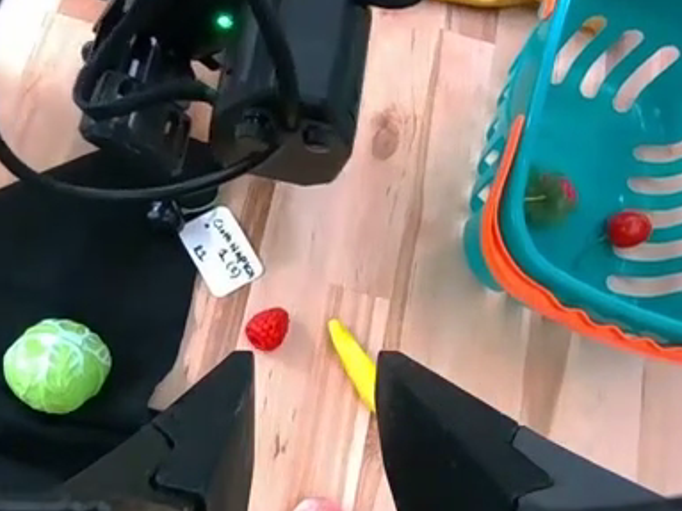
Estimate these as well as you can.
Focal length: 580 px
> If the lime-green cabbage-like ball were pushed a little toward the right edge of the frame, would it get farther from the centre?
no
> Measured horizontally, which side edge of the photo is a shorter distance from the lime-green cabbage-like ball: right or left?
left
